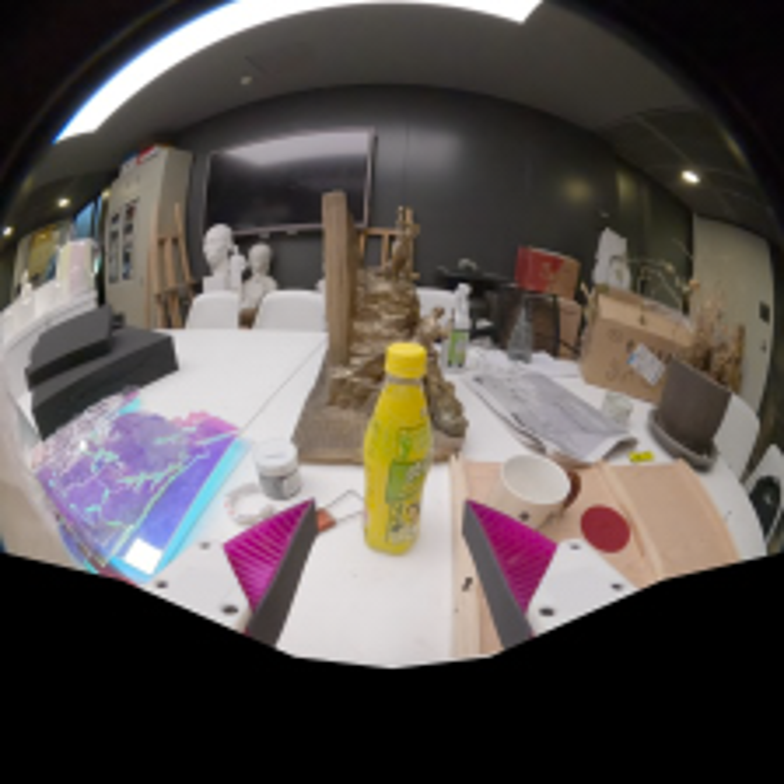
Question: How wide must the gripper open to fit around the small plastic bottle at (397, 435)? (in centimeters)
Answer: around 5 cm

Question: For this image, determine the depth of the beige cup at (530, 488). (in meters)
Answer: around 0.33 m

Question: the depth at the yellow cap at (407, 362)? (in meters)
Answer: around 0.22 m

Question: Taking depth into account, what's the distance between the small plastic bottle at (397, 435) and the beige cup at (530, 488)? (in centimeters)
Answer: around 21 cm

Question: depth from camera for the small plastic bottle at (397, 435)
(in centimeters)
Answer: around 24 cm

